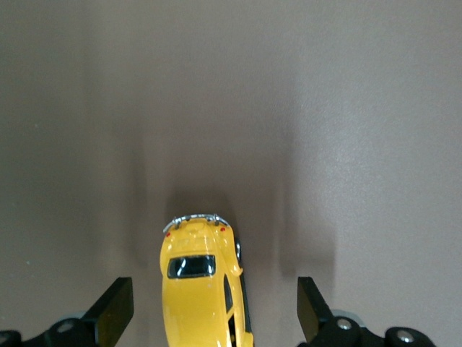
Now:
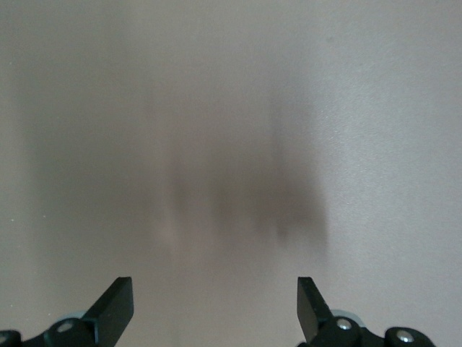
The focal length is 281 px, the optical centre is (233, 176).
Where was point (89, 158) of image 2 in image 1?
[111, 46]
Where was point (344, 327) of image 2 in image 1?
on the gripper
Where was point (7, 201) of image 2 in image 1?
out of view
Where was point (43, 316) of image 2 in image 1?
[18, 267]
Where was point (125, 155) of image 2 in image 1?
[165, 45]
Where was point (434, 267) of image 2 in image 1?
out of view
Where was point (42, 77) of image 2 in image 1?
out of view
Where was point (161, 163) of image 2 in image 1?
[215, 58]
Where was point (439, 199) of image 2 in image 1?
out of view
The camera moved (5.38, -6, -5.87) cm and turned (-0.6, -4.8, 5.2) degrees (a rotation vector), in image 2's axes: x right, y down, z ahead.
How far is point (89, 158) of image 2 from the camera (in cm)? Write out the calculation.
Match in image 1: (111, 46)
Lens distortion: small
Corrected for the turn = (111, 46) rotated by (0.6, 4.8, -5.2) degrees = (127, 57)
Shift in y = 57 - 158 = -101 px
Pixels from centre = 57 - 176 = -119 px
Depth = (focal length * move down - pixels from centre * move ahead) / shift = (281 * (-6) - (-119) * (-5.87)) / (-101) = (-1686 - 698.53) / (-101) = -2384.53 / (-101) = 23.6 cm
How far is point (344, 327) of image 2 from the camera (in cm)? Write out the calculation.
Match in image 1: it moves with the camera, so can't triangulate
Estimated depth ~ 10.1 cm
